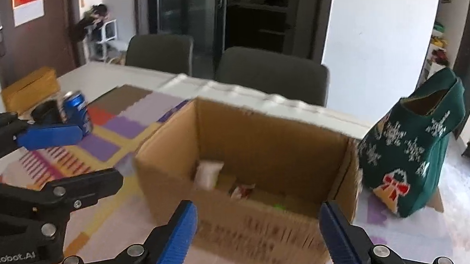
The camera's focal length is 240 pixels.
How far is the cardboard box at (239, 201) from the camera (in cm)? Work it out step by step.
True size ≈ 19.3 cm
Edges: (221, 255), (269, 115)
Size in the image = √((269 - 221)² + (255 - 115)²) = 148 px
Depth = focal length × true size / size in the image = 240 × 19.3 / 148 = 31.3 cm
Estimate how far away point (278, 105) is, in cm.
65.7
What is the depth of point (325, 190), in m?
0.345
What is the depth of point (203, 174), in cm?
36.4
